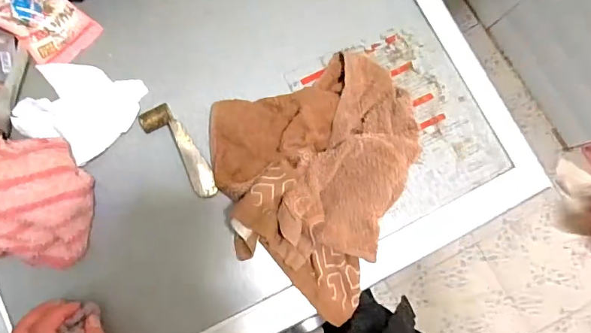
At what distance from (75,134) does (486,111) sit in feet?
1.435

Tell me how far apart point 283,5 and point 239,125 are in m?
0.155

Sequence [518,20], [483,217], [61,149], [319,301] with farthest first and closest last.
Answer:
[518,20] > [483,217] > [319,301] > [61,149]

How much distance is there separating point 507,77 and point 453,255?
0.586 metres

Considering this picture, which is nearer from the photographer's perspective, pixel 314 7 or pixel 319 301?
pixel 319 301

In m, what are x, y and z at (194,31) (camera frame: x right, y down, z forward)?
(-0.115, -0.153, 0.471)

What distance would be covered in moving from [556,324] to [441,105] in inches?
44.84

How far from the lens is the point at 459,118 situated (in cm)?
48.8

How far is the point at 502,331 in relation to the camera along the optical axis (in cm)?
134.2

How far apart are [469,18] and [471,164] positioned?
1.119 meters

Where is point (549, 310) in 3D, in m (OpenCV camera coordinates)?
(0.712, 0.410, 1.313)

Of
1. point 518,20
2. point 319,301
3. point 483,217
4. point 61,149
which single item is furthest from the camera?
point 518,20

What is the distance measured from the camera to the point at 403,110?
1.410 ft

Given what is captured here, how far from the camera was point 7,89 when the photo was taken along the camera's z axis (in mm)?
384

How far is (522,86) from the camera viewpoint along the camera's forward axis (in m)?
1.428

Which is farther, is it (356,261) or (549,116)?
(549,116)

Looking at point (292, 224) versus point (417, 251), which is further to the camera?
point (417, 251)

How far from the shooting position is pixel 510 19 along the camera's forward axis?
4.429 feet

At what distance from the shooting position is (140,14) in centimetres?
46.1

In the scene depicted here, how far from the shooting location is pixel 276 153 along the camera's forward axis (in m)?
0.442

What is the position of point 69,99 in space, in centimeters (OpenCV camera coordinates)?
(-23.3, -6.9, 41.3)

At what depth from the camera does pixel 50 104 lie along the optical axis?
40.3 centimetres

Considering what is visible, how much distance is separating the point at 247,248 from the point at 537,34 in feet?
4.046
